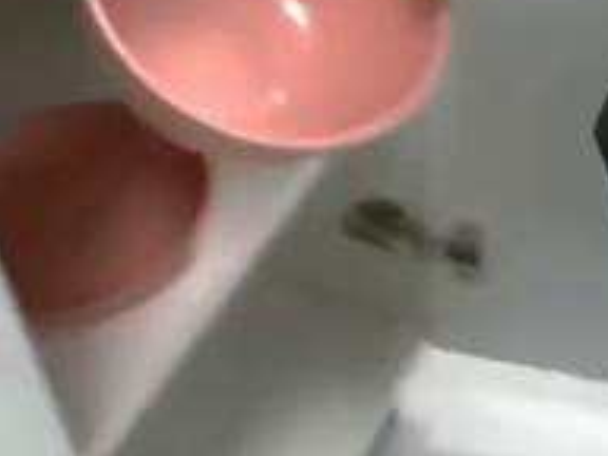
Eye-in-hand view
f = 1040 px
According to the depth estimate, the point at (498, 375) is ninety-seven centimetres from the camera.
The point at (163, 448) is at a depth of seventy-seven centimetres.
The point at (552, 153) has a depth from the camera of seventy centimetres.
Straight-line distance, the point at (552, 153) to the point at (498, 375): thirty-three centimetres.
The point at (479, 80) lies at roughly sixty-eight centimetres from the camera.
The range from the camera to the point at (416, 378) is ninety-seven centimetres.
